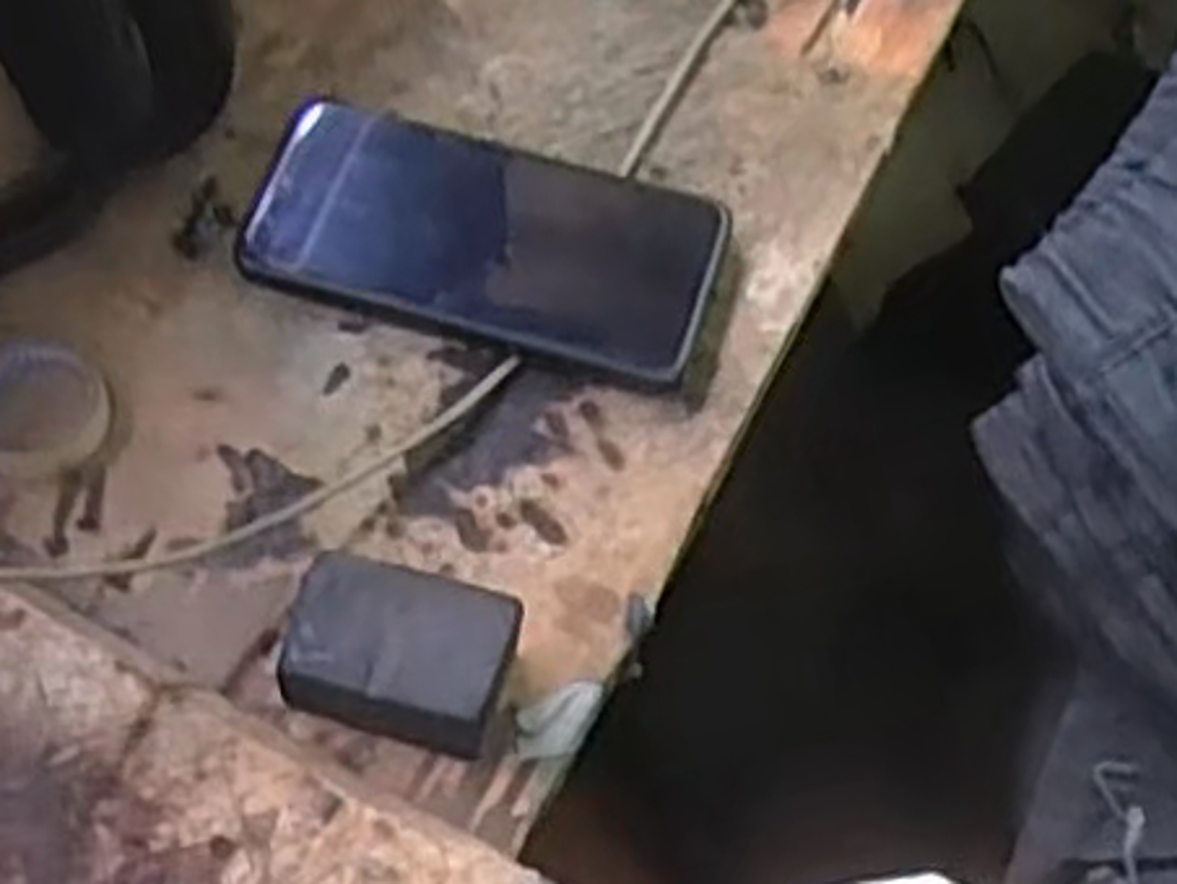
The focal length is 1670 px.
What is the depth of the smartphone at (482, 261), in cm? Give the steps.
Edges: (263, 183), (710, 302)
True size across the line of sight: about 16.3 cm
Size in the image = sqrt((710 - 263)^2 + (302 - 183)^2) = 463 px
Distance = focal length * true size / size in the image = 1670 * 16.3 / 463 = 58.8 cm
